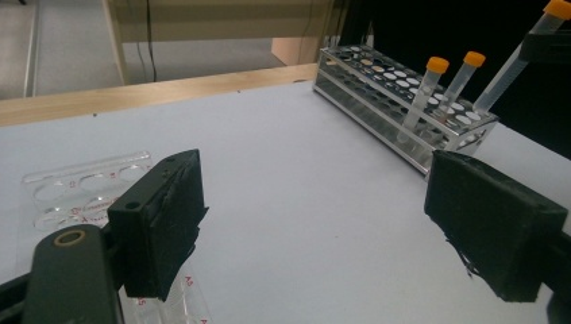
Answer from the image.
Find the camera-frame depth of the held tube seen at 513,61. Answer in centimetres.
27.4 cm
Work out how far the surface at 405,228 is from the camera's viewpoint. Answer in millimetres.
302 mm
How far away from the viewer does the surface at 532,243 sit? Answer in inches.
2.6 in
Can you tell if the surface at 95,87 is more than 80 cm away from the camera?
yes
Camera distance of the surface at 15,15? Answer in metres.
2.208 m
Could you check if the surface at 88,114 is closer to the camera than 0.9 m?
yes
